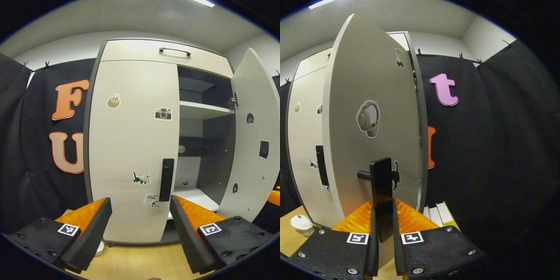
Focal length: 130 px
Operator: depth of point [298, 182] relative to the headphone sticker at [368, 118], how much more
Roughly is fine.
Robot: Point [298, 182] is farther by 7 centimeters.
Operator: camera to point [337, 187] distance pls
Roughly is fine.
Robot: Maybe 10 centimeters.
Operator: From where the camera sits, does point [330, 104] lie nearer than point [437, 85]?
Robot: yes
